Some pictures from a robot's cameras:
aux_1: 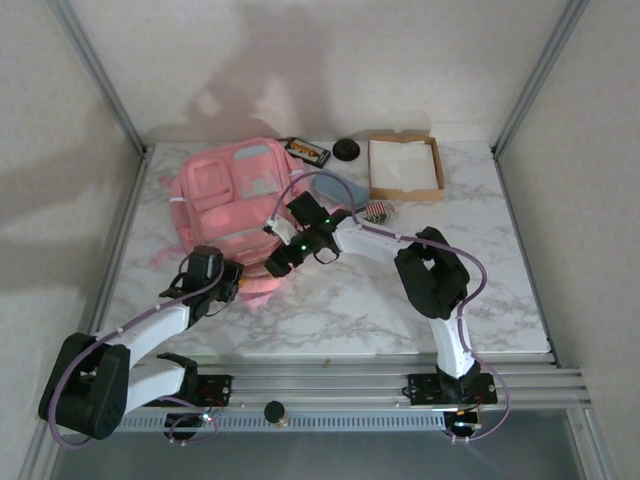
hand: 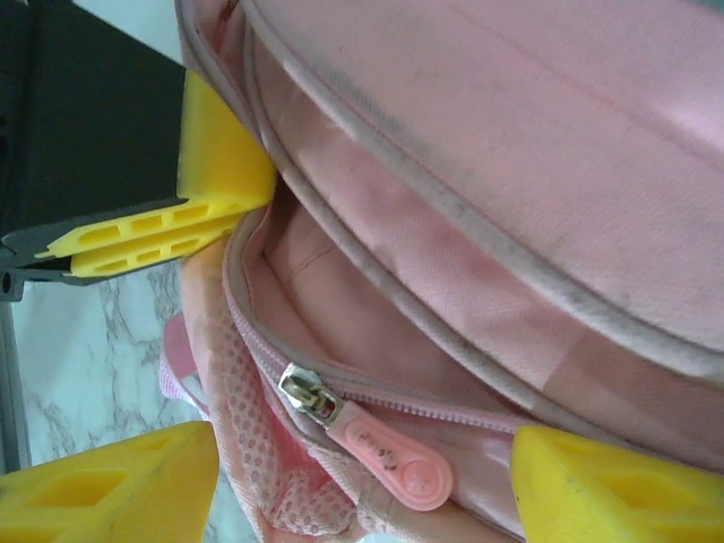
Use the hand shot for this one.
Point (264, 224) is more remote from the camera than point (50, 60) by 4 centimeters.
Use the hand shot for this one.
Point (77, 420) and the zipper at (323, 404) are 19 centimeters apart.
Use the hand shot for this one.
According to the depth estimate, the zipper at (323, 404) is 11 centimeters from the camera.
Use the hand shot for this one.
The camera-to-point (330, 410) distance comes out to 11 centimeters.
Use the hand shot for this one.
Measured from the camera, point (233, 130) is 12 centimeters away.
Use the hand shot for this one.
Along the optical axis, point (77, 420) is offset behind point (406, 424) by 12 centimeters.
